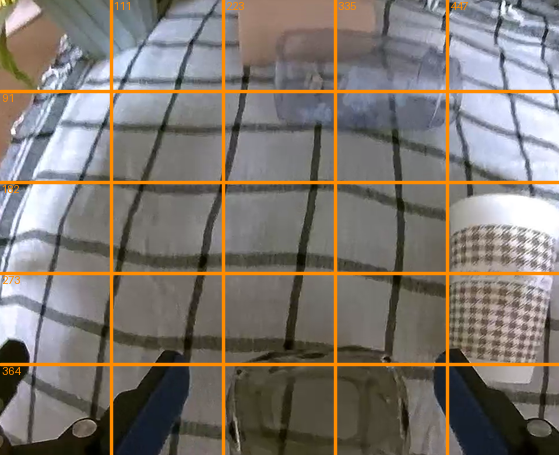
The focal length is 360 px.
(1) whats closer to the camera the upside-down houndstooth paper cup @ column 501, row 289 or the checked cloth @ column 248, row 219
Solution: In this photo, of the upside-down houndstooth paper cup @ column 501, row 289 and the checked cloth @ column 248, row 219, the one closer to the camera is the upside-down houndstooth paper cup.
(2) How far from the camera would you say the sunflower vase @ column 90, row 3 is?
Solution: The distance from the camera to the sunflower vase @ column 90, row 3 comes out to 242 millimeters.
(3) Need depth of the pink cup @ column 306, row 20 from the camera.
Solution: The range from the camera to the pink cup @ column 306, row 20 is 229 millimeters.
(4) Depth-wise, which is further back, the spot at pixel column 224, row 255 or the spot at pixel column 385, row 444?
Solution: From the camera's viewpoint, the farther of the spot at pixel column 224, row 255 and the spot at pixel column 385, row 444 is the spot at pixel column 224, row 255.
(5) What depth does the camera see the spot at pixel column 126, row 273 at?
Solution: Relative to the camera, the spot at pixel column 126, row 273 sits at a depth of 221 millimeters.
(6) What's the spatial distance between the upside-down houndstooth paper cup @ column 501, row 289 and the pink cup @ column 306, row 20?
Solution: In the real scene, the upside-down houndstooth paper cup @ column 501, row 289 and the pink cup @ column 306, row 20 are separated by 215 millimeters, point to point.
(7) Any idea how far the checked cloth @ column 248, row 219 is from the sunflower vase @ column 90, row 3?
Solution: The sunflower vase @ column 90, row 3 lies at a distance from the checked cloth @ column 248, row 219 of about 247 millimeters.
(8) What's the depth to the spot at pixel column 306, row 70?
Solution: In camera coordinates, the spot at pixel column 306, row 70 has a depth of 203 millimeters.
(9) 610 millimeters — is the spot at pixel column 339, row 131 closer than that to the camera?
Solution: yes
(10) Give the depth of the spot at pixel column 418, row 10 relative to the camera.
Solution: Measured from the camera, the spot at pixel column 418, row 10 is 306 millimeters away.
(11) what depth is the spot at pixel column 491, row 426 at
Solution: The spot at pixel column 491, row 426 has a depth from the camera of 62 millimeters.
